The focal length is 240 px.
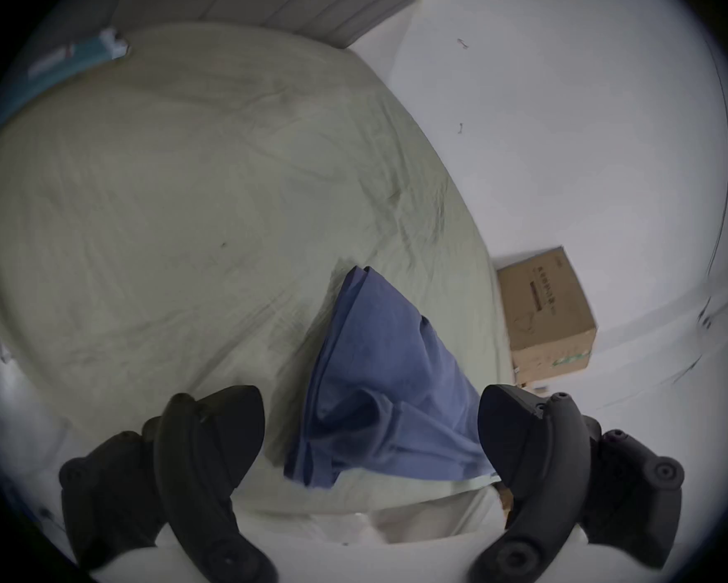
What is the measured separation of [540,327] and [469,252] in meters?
0.732

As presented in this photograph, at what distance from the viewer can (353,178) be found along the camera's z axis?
9.69 inches

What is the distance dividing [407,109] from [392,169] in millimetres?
750

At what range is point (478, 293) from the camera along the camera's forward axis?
2.118ft

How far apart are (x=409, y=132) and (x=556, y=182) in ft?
2.865

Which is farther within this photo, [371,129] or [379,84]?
[379,84]

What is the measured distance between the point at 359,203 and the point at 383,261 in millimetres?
67

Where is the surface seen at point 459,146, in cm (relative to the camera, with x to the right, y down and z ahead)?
(43.1, -65.5, 87.9)

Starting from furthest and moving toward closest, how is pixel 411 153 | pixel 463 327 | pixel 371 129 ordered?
pixel 411 153
pixel 463 327
pixel 371 129

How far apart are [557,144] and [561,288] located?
0.782 m

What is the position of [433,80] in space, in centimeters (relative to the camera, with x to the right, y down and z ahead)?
(27.8, -86.5, 68.1)

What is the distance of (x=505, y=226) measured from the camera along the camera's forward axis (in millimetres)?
1116

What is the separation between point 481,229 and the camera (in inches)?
46.23

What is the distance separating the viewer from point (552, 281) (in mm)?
1089

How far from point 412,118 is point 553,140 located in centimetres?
67.7

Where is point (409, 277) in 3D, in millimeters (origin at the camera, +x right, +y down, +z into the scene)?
(56, -17, 285)

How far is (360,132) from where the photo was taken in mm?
298

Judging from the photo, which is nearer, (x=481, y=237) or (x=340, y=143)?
(x=340, y=143)

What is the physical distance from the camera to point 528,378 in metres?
1.152

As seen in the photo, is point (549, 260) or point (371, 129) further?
point (549, 260)

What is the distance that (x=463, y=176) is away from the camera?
3.222ft

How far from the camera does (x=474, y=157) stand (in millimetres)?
895

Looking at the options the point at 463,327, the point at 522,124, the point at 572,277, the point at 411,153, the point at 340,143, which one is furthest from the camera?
the point at 572,277
